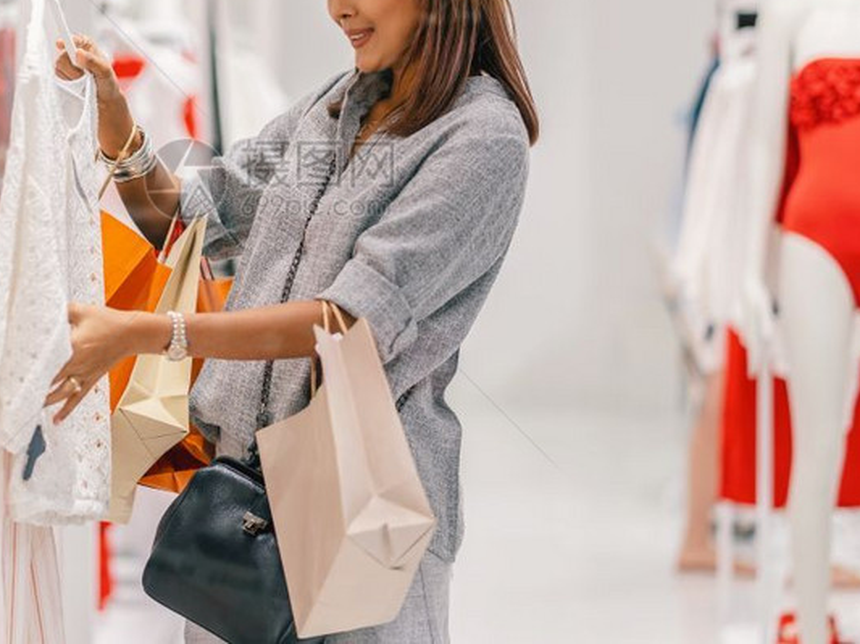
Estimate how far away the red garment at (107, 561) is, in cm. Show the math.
Edge pixels: (107, 521), (106, 608)
Real span ≈ 16.3 cm
Span in pixels = √((107 - 106)² + (608 - 521)²) = 87 px
Focal length ≈ 2990 px
Distance from the camera = focal length · real span / span in pixels = 2990 · 16.3 / 87 = 560.2 cm
